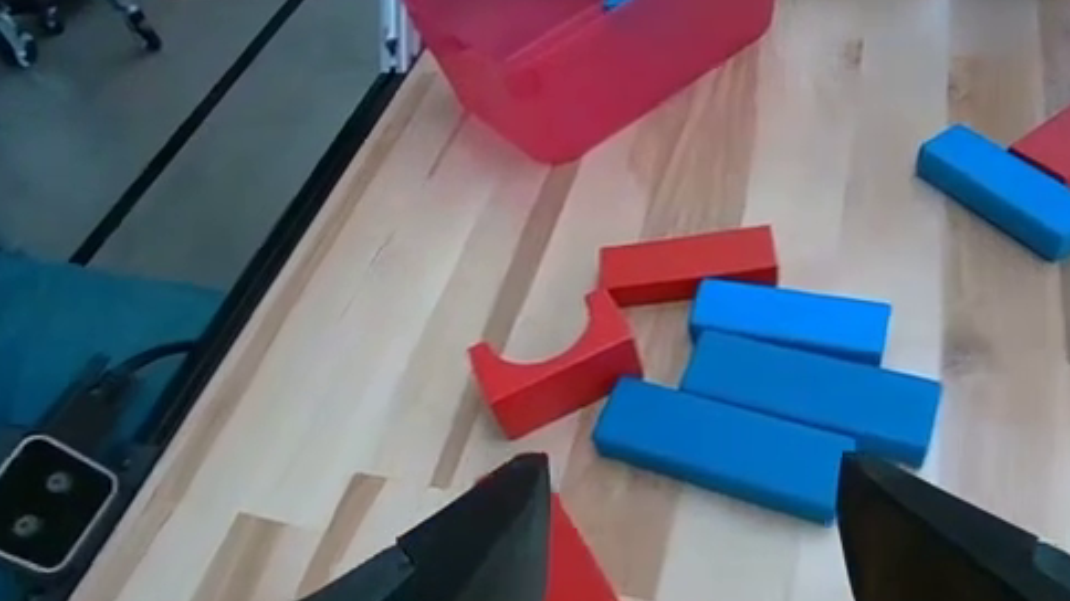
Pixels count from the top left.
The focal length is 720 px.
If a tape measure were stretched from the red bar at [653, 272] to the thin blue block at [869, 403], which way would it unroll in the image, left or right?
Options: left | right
right
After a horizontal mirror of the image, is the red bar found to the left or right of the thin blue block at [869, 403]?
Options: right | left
right
